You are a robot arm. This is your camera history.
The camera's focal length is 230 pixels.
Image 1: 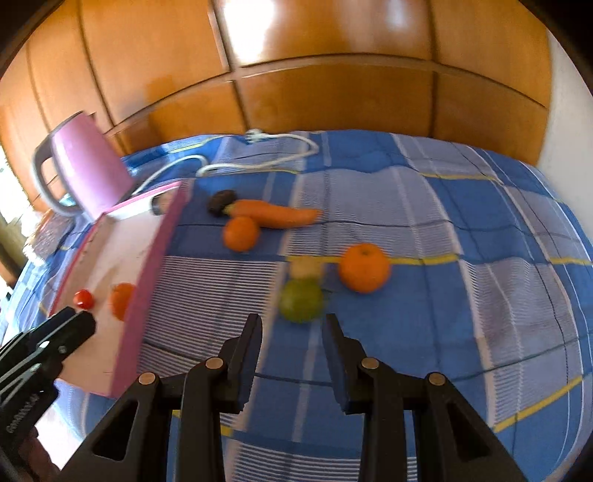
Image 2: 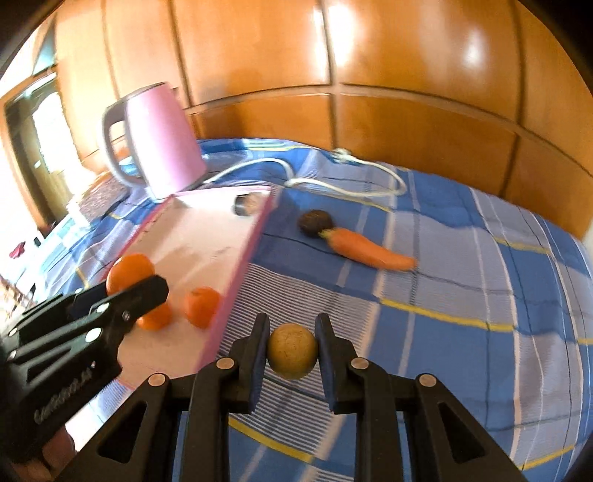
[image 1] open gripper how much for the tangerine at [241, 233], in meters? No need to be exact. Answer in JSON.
{"value_m": 0.04}
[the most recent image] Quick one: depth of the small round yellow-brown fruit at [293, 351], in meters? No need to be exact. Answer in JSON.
{"value_m": 0.10}
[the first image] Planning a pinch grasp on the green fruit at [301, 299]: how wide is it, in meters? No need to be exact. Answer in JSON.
{"value_m": 0.03}
